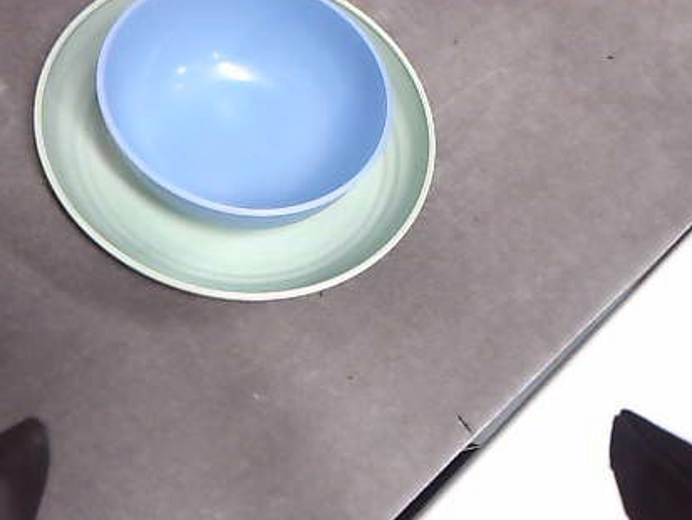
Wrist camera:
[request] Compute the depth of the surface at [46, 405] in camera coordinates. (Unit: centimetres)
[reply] The camera is 32.8 centimetres from the surface at [46, 405].
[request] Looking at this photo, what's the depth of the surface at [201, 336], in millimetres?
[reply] It's 357 millimetres away.
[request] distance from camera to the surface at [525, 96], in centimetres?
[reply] The depth is 46.0 centimetres.
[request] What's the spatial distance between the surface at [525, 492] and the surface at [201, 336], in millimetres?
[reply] They're about 168 millimetres apart.
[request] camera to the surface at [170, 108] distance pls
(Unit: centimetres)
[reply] It's roughly 39.4 centimetres from the lens.
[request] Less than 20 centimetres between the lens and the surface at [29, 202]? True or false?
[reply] false
